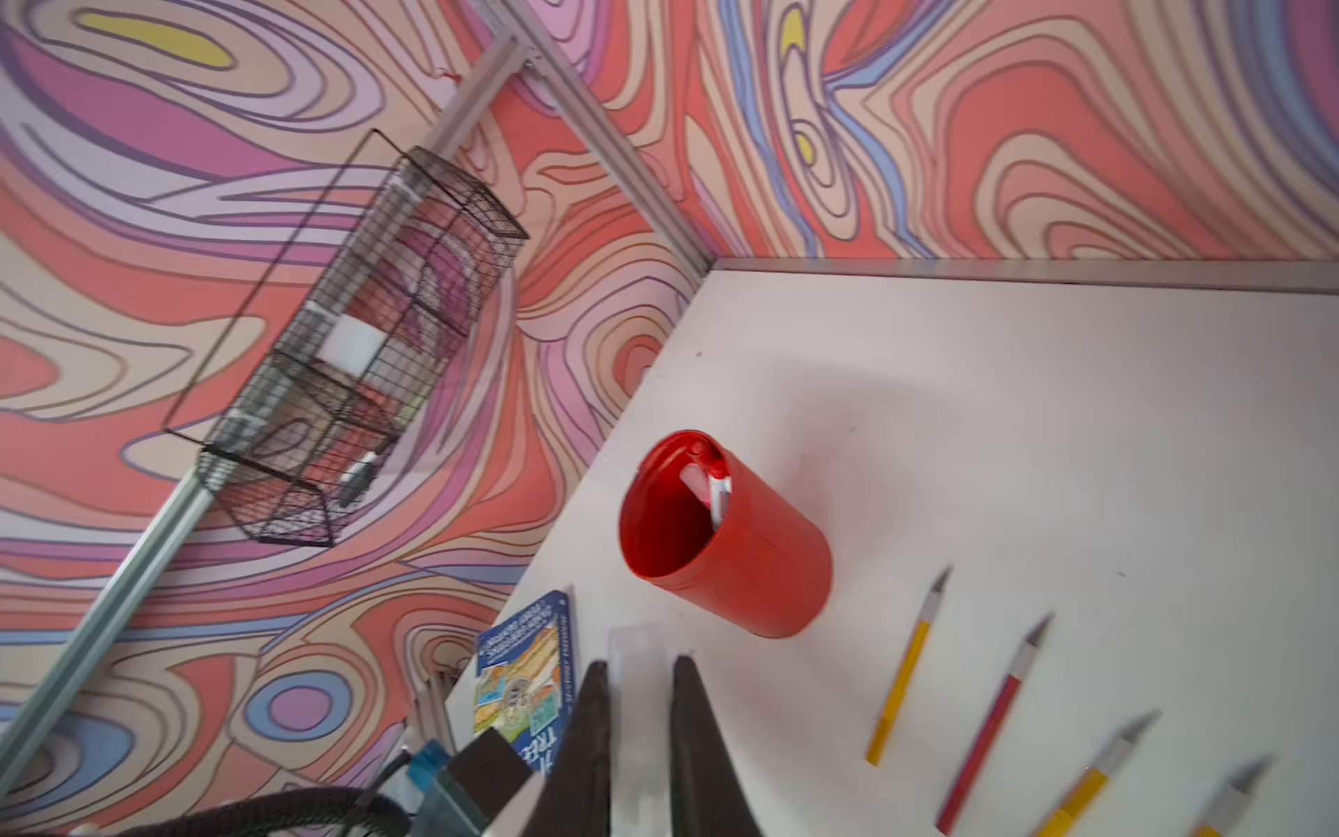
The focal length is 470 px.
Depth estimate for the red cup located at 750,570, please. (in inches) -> 12.4 in
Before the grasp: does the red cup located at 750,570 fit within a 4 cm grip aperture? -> no
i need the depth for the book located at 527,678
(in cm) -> 52.8 cm
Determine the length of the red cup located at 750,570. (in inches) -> 6.9 in
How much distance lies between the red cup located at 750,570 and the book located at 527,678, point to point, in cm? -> 34.4 cm
